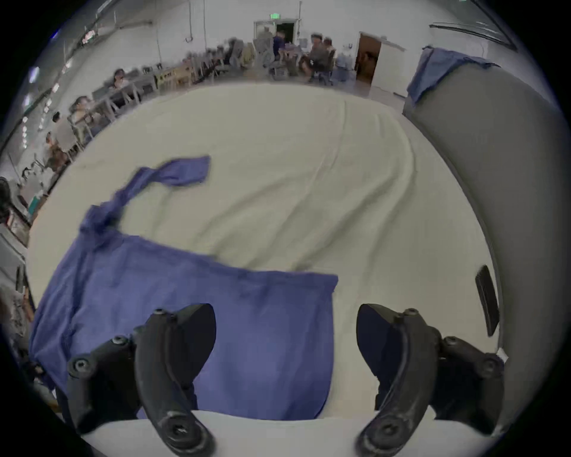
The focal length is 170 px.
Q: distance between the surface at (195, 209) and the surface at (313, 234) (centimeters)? 18.4 centimeters.
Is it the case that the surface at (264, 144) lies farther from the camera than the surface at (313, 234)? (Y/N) Y.
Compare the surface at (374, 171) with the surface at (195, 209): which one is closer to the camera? The surface at (195, 209).
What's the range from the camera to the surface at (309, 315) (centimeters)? 17.1 centimeters.
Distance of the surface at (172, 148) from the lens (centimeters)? 34.2 centimeters.
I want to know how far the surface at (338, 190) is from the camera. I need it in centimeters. 27.8 centimeters.
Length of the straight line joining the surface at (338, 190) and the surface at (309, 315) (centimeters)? 20.5 centimeters.
